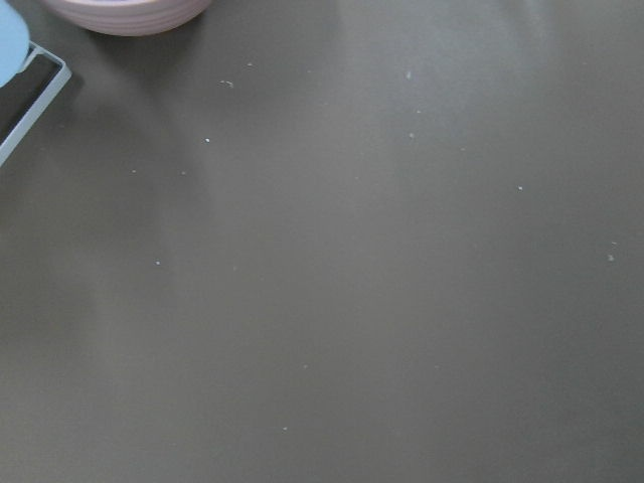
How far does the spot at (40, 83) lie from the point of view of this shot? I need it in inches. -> About 15 in
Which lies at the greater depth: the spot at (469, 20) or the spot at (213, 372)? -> The spot at (469, 20)
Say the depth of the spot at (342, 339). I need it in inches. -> About 15 in
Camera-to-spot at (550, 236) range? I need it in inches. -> About 17 in
